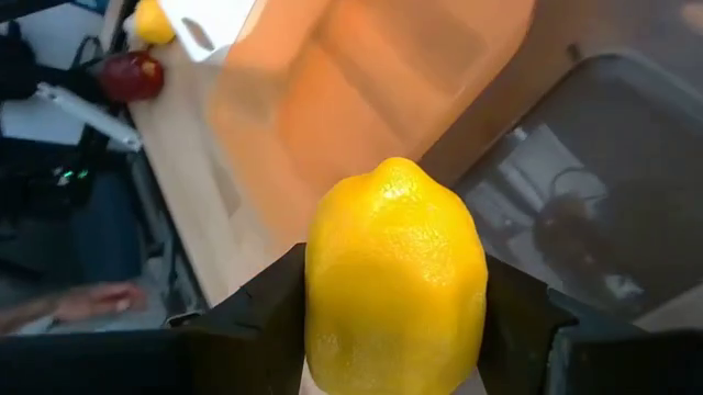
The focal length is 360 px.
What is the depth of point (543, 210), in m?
0.21
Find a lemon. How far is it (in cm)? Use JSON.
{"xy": [397, 273], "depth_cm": 7.5}
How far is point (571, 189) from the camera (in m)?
0.20
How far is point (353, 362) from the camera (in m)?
0.08
